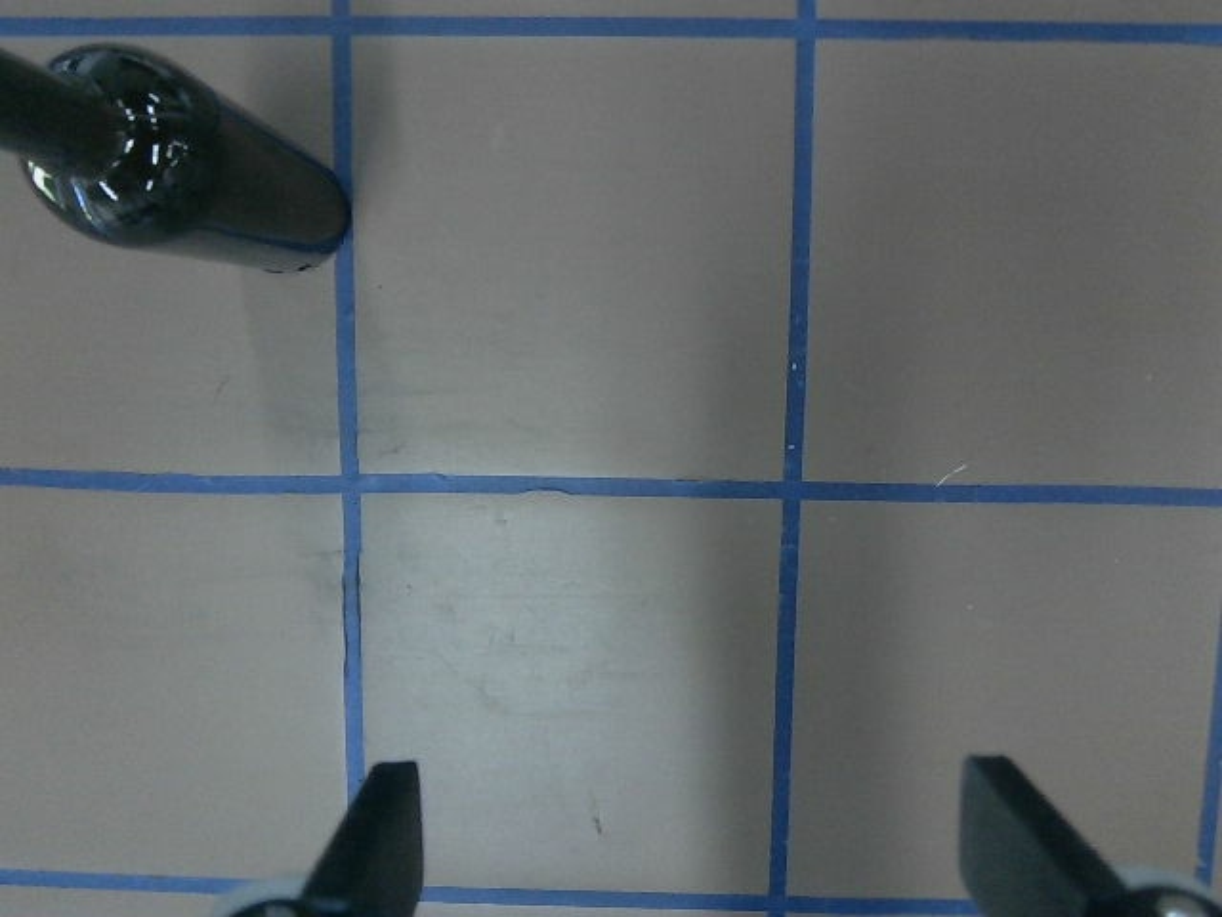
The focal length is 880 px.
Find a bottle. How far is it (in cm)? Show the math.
Location: (149, 163)
Opposite edges: (155, 249), (185, 72)
Span in the image = √((185 - 155)² + (249 - 72)²) = 180 px
Actual span ≈ 6.4 cm
Depth = focal length × actual span / span in the image = 880 × 6.4 / 180 = 31.3 cm
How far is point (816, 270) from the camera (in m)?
0.467
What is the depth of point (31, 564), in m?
0.495
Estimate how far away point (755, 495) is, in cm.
48.1
